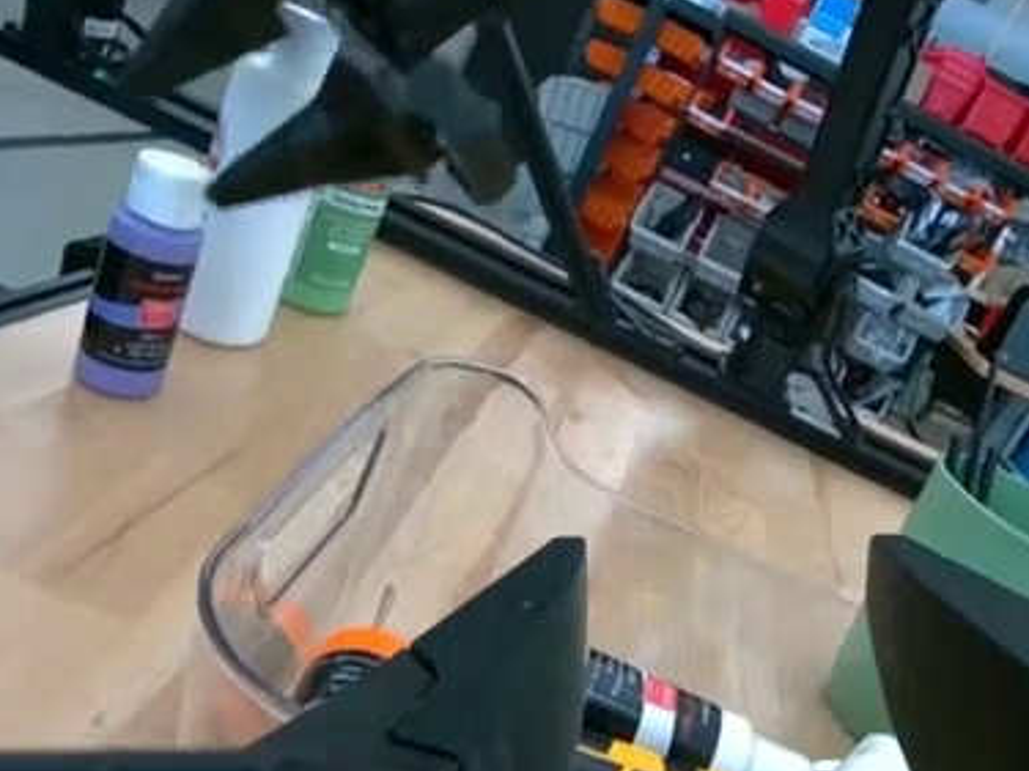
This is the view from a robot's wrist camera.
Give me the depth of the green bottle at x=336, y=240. 49.8cm
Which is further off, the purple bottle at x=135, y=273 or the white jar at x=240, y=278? The white jar
